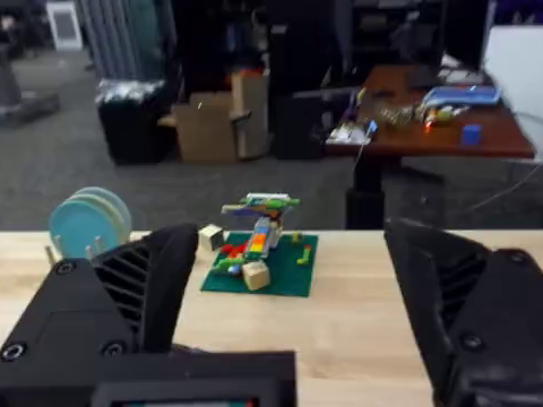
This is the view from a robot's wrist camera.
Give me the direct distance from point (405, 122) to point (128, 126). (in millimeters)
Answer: 2473 millimeters.
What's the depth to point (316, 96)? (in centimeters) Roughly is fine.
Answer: 317 centimeters.
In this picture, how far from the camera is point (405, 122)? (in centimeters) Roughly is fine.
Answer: 158 centimeters.
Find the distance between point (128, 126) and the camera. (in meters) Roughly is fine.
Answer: 3.38 meters.
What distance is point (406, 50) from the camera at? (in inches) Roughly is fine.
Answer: 128 inches.
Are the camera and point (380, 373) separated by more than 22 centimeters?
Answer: Yes.
